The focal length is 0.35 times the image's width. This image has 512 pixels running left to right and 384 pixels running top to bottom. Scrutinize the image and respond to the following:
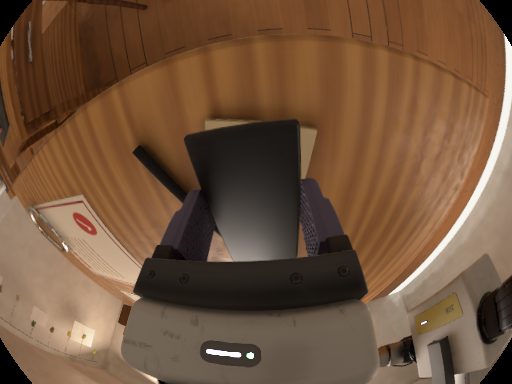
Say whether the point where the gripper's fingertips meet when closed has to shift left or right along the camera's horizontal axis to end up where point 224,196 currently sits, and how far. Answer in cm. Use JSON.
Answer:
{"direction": "left", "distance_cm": 2.0}

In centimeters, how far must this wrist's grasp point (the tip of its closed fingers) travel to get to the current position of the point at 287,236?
4.6

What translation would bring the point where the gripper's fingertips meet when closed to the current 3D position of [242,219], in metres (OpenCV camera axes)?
(-0.009, 0.013, 0.006)

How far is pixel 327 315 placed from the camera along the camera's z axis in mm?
43

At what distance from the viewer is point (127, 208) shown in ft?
0.943

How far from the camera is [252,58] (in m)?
0.147

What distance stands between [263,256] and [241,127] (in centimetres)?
12.8

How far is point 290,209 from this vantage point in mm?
130

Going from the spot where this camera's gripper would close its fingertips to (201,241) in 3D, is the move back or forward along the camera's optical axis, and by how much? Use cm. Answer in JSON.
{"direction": "back", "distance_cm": 1.8}

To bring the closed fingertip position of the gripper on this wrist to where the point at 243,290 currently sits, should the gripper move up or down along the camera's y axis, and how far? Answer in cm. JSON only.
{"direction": "down", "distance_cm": 2.6}

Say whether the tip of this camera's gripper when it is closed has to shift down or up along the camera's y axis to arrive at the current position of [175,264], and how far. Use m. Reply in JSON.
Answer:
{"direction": "down", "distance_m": 0.022}

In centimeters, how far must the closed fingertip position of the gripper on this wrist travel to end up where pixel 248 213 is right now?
0.8

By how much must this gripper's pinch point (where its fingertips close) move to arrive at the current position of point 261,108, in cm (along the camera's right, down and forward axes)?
(0.8, -10.2, 5.2)

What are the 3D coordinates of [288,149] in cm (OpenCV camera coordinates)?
(1.9, -2.5, 10.0)

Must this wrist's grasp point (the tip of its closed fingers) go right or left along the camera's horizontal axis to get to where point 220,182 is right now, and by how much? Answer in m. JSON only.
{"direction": "left", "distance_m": 0.022}

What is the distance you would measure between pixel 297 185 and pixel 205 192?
0.064 metres

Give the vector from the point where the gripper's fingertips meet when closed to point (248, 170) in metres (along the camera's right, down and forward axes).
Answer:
(-0.003, -0.022, -0.021)

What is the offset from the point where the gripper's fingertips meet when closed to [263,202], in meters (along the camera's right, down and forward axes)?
(0.007, -0.002, -0.005)

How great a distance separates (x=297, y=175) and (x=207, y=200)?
0.066m

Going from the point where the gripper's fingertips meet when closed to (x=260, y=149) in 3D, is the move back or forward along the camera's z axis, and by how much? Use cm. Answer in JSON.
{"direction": "back", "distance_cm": 3.0}
